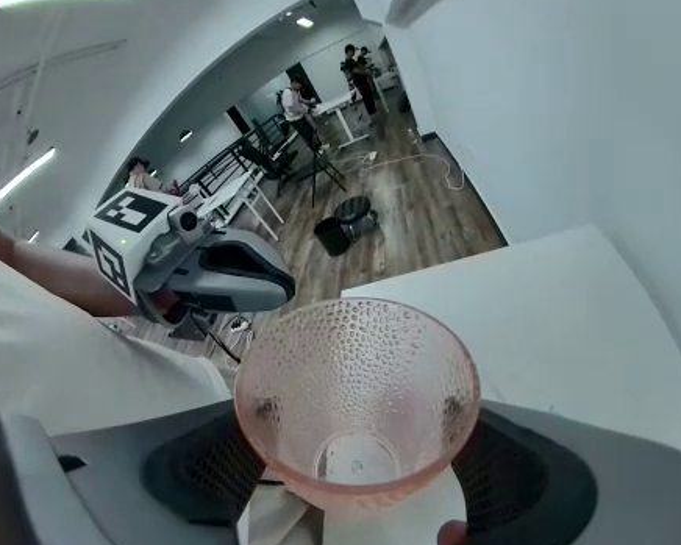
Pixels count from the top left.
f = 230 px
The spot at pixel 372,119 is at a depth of 437.7cm.
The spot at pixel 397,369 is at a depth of 9.4cm.
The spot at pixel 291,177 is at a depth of 384.7cm.
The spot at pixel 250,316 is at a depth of 207.3cm.
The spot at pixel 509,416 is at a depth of 5.3cm.
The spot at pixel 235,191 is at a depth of 233.3cm.
